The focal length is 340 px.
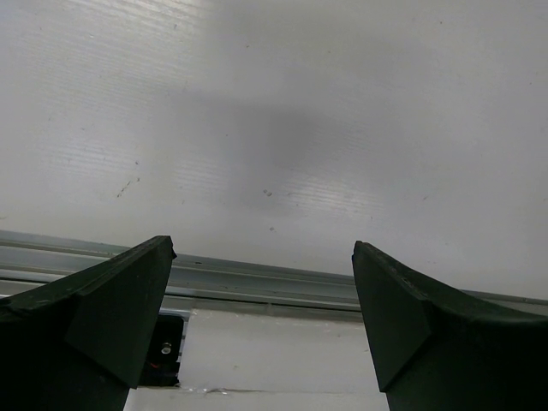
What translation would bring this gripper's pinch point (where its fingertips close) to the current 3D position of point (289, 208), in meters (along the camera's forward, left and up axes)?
(0.180, -0.021, 0.017)

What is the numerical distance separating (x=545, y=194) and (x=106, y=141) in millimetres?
448

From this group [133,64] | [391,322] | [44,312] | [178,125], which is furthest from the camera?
[178,125]

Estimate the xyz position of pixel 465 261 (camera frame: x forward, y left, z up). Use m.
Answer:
(0.398, -0.228, -0.063)

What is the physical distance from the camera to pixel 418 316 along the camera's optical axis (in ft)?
0.270

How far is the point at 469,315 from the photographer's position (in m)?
0.066

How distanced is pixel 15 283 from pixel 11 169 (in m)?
0.132

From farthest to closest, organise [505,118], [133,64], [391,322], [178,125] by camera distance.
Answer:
[505,118]
[178,125]
[133,64]
[391,322]

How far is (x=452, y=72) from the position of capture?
0.942 feet

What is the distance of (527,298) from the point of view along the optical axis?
0.450 metres

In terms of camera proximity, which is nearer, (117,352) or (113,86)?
(117,352)

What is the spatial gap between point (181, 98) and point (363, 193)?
7.44 inches

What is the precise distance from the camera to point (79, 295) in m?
0.081

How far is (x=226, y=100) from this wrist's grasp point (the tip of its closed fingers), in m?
0.165

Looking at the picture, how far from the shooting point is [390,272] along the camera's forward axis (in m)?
0.103

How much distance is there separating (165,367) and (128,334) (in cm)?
35.3

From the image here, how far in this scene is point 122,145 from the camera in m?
0.279

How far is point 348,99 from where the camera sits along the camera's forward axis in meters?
0.286

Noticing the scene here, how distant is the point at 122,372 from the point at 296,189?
0.238 m

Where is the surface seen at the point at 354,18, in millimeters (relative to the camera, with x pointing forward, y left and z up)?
(257, -62, 147)

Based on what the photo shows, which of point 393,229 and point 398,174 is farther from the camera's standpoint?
point 393,229

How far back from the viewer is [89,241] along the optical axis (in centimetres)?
31.9

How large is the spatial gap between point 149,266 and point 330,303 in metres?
0.325

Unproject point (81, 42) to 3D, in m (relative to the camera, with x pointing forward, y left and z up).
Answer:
(0.240, 0.139, 0.120)

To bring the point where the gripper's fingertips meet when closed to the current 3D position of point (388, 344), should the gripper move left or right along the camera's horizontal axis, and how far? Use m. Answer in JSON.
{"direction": "right", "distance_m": 0.041}

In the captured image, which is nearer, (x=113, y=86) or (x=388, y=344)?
(x=388, y=344)

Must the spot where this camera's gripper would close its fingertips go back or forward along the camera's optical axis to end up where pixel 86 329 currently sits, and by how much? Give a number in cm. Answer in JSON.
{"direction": "back", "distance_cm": 6.6}
